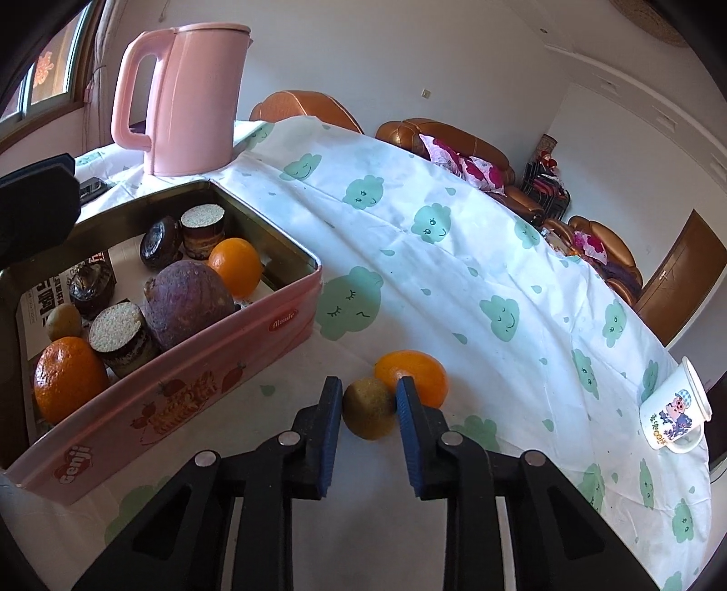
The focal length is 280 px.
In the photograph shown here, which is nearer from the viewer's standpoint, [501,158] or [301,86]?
[301,86]

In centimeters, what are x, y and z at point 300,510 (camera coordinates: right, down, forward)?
(-2.9, 8.5, 9.6)

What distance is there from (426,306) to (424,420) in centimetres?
14.0

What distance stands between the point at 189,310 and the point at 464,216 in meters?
0.305

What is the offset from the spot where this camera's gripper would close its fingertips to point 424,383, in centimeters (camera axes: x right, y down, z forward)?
(2.7, -0.2, 0.3)

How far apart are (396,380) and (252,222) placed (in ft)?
0.432

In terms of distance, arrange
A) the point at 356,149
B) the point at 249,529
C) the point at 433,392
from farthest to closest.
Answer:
the point at 356,149
the point at 433,392
the point at 249,529

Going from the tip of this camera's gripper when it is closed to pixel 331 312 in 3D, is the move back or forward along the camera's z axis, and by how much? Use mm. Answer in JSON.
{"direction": "forward", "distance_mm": 53}

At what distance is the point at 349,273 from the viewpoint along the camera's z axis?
209 mm

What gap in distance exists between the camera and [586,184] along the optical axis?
2.780 m

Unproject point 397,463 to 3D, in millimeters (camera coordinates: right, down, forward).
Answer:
(15, 75, 124)

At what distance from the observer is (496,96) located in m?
2.332

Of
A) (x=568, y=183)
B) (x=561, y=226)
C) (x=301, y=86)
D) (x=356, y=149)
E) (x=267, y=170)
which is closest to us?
(x=267, y=170)

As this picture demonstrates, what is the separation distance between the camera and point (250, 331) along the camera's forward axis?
0.111m

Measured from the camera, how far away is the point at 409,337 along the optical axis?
0.185 m

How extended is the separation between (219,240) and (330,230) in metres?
0.098

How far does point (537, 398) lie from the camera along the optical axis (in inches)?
7.18

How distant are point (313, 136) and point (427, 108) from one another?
107.96 inches

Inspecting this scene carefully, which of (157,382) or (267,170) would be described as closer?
(157,382)

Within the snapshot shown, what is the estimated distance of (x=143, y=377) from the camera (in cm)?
7.2

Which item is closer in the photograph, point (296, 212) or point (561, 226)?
point (296, 212)

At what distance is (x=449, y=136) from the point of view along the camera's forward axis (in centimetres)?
232.4

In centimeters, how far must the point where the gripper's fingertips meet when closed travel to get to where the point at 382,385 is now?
1.1

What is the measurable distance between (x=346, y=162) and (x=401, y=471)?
0.345 meters

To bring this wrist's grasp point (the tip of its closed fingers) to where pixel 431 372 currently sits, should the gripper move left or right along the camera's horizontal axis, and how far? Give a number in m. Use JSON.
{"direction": "right", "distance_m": 0.031}

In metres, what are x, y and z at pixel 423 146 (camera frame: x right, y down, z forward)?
(0.494, -1.469, 2.105)

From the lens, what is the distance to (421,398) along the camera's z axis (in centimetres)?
13.0
